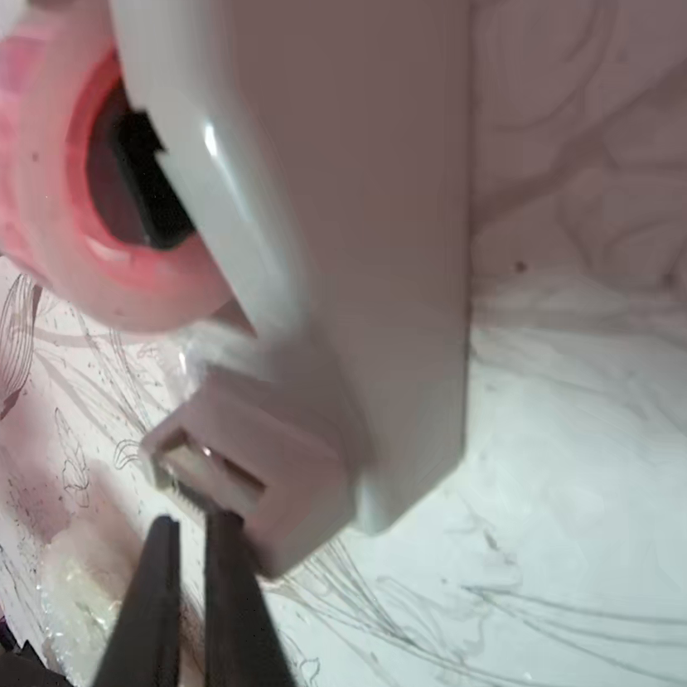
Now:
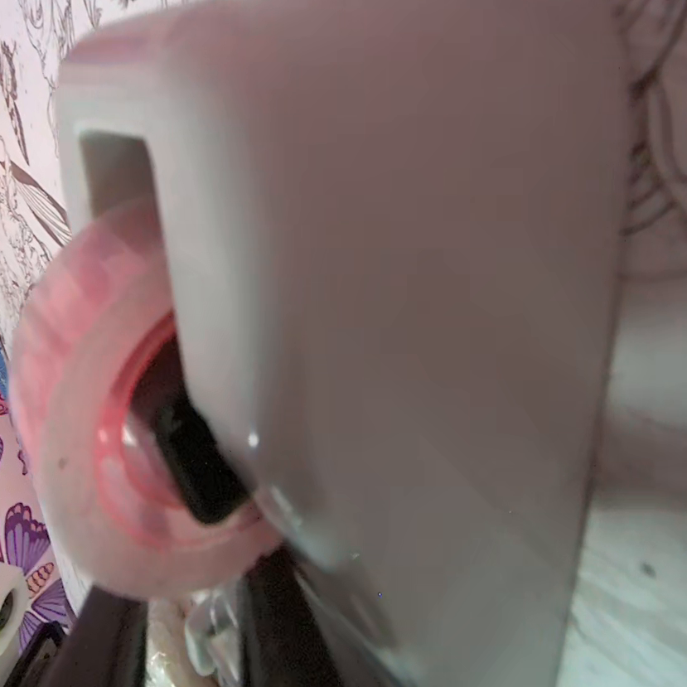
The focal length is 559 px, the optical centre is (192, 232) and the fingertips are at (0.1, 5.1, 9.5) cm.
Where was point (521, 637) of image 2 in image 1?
[437, 384]
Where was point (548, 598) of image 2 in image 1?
[452, 338]
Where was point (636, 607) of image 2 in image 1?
[515, 308]
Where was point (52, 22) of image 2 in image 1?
out of view
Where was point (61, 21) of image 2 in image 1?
out of view
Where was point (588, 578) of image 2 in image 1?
[479, 303]
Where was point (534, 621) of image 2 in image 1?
[445, 365]
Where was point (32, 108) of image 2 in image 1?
out of view
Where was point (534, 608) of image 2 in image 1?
[443, 352]
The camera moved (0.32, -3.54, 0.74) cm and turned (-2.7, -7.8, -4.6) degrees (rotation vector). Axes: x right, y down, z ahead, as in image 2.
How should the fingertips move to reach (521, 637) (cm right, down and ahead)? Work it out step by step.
In image 1: (437, 384)
Lens distortion: small
Without the rotation = (437, 384) rotated by (2.7, 7.8, 4.6) degrees = (517, 389)
Shift in y = 389 − 637 = -248 px
Pixels from centre = 389 − 232 = 157 px
Depth = (focal length × move down − pixels from centre × move ahead) ÷ shift = (559 × (-3.54) − 157 × 0.74) ÷ (-248) = (-1978.86 − 116.18) ÷ (-248) = -2095.04 ÷ (-248) = 8.4 cm
Right of the camera ≈ 5.0 cm
Down from the camera ≈ 5.7 cm
From the fingertips = (right, down, depth) − fingertips = (5.0, 5.7, 8.4) − (0.1, 5.1, 9.5) = (4.9, 0.6, -1.1) cm
Would the fingertips close on that exact spot? maybe
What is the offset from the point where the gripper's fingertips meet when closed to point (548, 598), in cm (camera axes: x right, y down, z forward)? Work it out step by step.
In image 1: (452, 338)
Lens distortion: small
Without the rotation = (452, 338) rotated by (2.7, 7.8, 4.6) degrees = (539, 343)
Shift in y = 343 − 598 = -255 px
Pixels from centre = 343 − 232 = 111 px
Depth = (focal length × move down − pixels from centre × move ahead) ÷ shift = (559 × (-3.54) − 111 × 0.74) ÷ (-255) = (-1978.86 − 82.14) ÷ (-255) = -2061 ÷ (-255) = 8.1 cm
Right of the camera ≈ 5.2 cm
Down from the camera ≈ 5.0 cm
From the fingertips = (right, down, depth) − fingertips = (5.2, 5.0, 8.1) − (0.1, 5.1, 9.5) = (5.1, -0.1, -1.4) cm
Would the fingertips close on that exact spot? no
